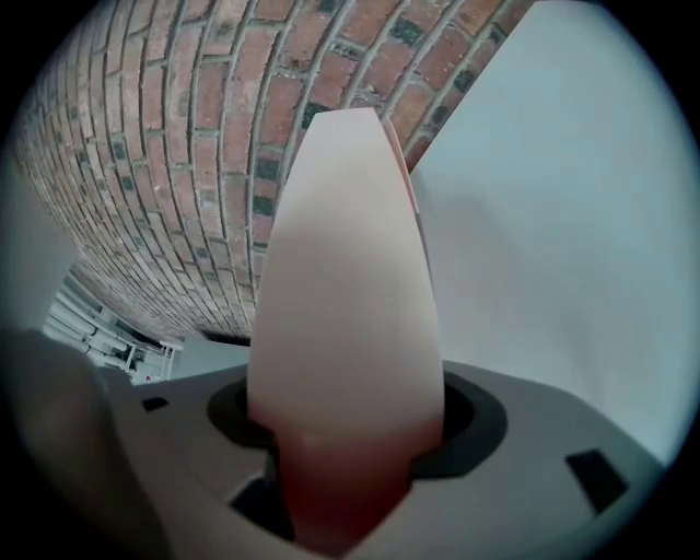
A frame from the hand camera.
[INFO] pixel column 244, row 307 farther than pixel column 476, row 186 by: 49.1 centimeters.
[INFO] measured depth of pixel column 259, row 142: 19.9 centimeters.
[INFO] pixel column 222, row 144 depth: 18.5 centimeters.
[INFO] pixel column 445, row 149 compared to pixel column 423, row 139, nearer: Pixel column 445, row 149.
[INFO] sensor-to-pixel column 268, row 172 distance: 24.2 centimeters.
